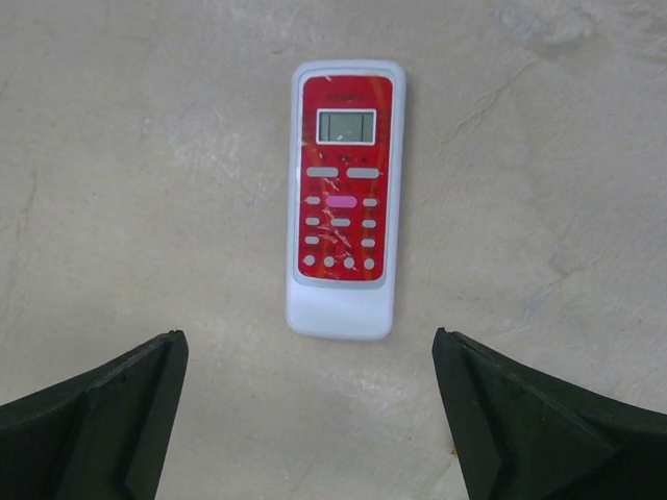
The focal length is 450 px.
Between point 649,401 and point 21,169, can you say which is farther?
point 21,169

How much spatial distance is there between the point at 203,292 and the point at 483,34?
191 mm

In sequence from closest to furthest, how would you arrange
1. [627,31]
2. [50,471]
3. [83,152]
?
[50,471] → [627,31] → [83,152]

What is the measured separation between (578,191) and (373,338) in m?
0.120

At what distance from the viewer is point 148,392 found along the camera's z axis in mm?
112

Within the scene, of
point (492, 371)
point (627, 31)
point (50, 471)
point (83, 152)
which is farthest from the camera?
point (83, 152)

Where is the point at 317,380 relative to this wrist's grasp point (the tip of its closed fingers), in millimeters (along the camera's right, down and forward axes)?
(-1, 43, 97)

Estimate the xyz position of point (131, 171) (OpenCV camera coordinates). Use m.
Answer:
(-0.111, -0.043, 0.244)

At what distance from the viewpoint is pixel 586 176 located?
21.7 cm

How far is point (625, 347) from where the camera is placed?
223mm

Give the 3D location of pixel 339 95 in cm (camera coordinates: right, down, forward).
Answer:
(0.2, -7.1, 21.0)

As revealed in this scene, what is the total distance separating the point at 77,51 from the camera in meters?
0.241

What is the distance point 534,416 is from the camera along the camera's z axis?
3.28 inches

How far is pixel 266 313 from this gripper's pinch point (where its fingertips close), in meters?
0.100

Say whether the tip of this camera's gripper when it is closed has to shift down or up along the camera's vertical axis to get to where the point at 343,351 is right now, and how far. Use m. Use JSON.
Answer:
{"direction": "down", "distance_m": 0.026}

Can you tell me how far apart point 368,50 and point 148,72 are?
0.116m

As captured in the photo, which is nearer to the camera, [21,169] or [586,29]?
[586,29]

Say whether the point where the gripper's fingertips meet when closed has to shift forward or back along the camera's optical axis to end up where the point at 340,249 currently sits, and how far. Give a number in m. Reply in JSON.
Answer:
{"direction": "forward", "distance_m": 0.070}

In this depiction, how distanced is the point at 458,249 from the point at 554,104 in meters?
0.081

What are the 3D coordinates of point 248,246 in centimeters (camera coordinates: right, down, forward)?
(-4.6, -0.2, 24.1)

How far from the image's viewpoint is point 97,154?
246 mm

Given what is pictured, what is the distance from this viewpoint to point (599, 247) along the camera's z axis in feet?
0.721

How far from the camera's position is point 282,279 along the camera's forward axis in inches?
9.46

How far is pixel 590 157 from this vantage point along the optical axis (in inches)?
8.50

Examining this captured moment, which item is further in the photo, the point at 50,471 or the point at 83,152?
the point at 83,152

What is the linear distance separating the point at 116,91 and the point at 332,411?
21.0 cm

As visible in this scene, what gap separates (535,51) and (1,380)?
352 mm
